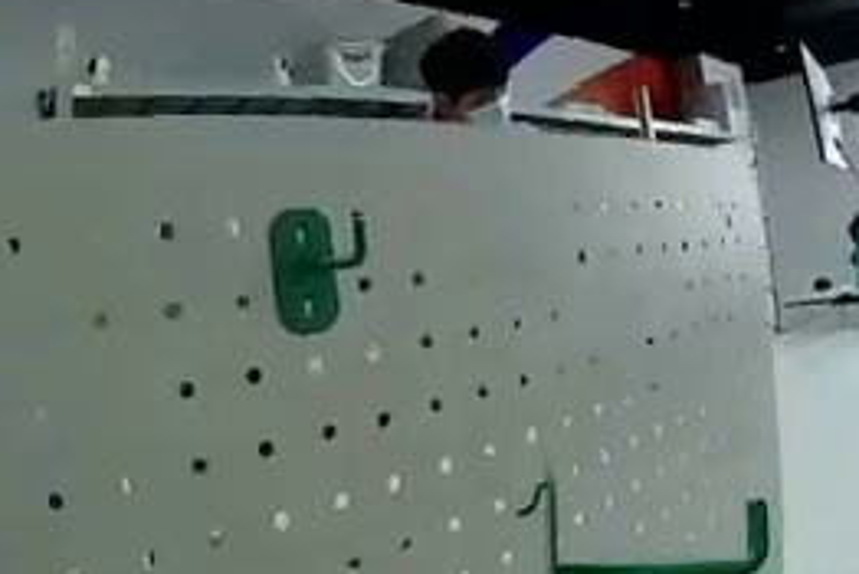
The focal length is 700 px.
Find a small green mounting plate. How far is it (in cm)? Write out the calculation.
Pixel: (299, 237)
Edges: (318, 211), (318, 332)
Size in the image = 332 - 211 = 121 px
Actual size ~ 4.4 cm
Distance from the camera = focal length * actual size / size in the image = 700 * 4.4 / 121 = 25.5 cm
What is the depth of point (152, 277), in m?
0.198
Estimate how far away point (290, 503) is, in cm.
22.9
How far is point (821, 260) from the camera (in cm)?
489.4
